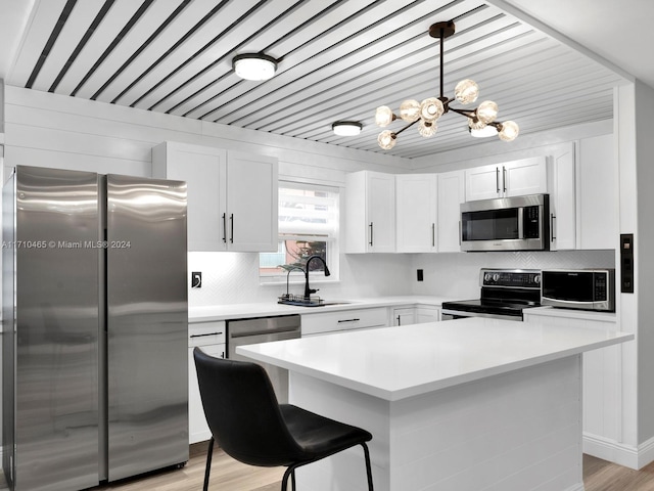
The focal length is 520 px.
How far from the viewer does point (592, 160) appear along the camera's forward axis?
377 cm

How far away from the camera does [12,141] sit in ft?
11.0

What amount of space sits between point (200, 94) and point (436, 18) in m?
1.78

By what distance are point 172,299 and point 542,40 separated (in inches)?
99.1

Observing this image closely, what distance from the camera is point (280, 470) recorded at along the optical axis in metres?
3.17

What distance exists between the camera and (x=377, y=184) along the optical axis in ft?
16.4

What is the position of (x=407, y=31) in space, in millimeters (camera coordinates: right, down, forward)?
(396, -1057, 2559)

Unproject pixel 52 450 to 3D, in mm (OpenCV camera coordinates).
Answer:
(-1455, 1086, 2748)

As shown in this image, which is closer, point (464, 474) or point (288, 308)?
point (464, 474)

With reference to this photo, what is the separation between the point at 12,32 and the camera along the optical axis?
2623 millimetres

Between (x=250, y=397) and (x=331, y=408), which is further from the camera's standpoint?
(x=331, y=408)

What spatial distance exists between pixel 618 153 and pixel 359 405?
243cm

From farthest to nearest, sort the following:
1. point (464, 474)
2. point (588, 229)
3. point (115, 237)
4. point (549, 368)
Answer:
point (588, 229)
point (115, 237)
point (549, 368)
point (464, 474)

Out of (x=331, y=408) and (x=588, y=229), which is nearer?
(x=331, y=408)

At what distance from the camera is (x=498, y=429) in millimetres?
2229

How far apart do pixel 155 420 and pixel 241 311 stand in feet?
3.32

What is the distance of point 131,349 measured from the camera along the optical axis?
2994mm

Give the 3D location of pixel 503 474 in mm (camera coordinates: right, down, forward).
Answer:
(766, 993, 2254)

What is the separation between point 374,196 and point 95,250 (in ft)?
9.02

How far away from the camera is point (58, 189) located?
2.78 m

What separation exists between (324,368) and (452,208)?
3.33 m

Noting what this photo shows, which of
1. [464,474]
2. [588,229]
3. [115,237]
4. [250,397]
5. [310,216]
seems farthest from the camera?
[310,216]

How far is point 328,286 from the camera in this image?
500 cm
